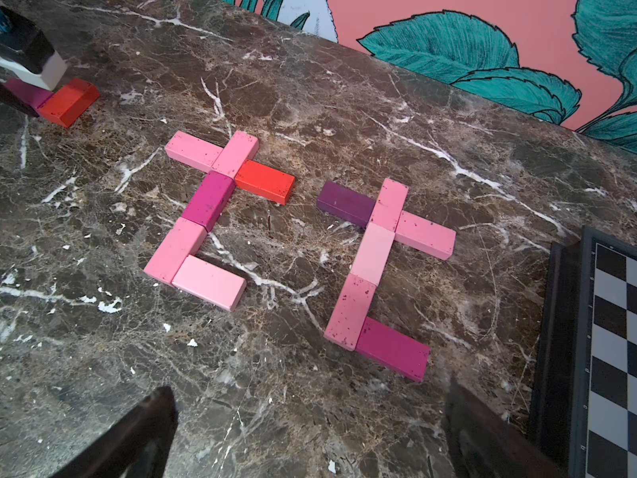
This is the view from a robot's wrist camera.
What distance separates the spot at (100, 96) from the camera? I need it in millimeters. 339
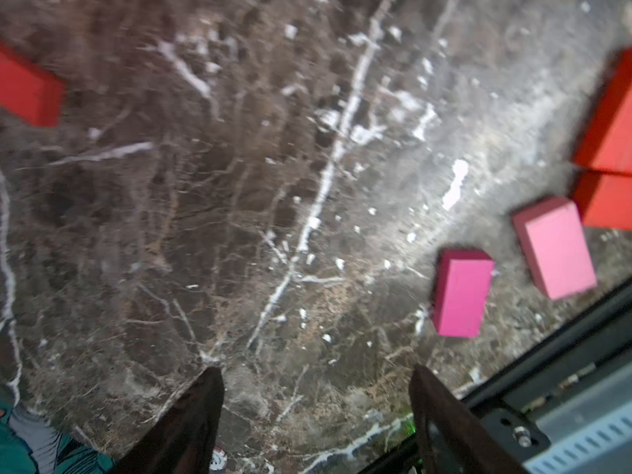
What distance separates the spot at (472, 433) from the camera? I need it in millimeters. 65
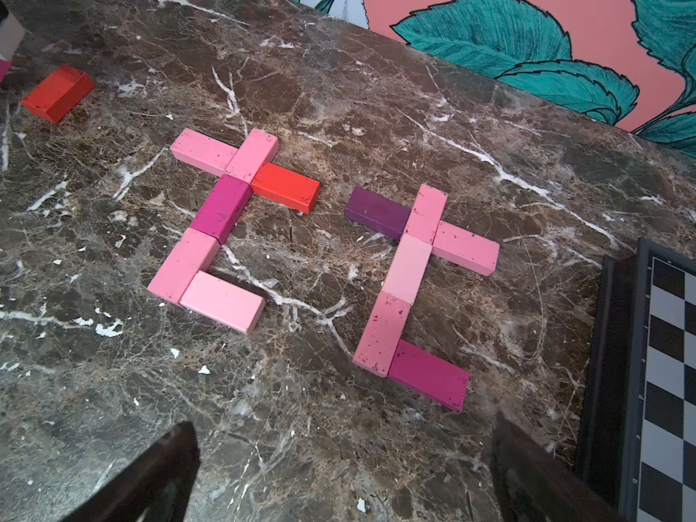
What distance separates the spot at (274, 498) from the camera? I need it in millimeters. 200
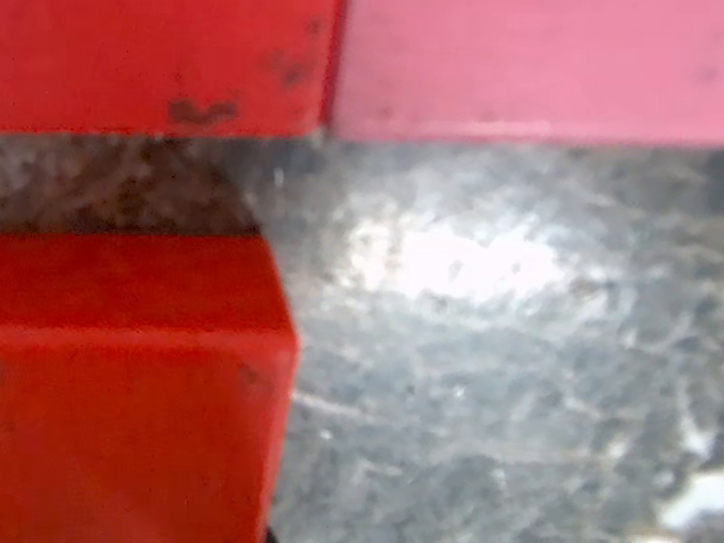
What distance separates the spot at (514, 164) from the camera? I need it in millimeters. 76
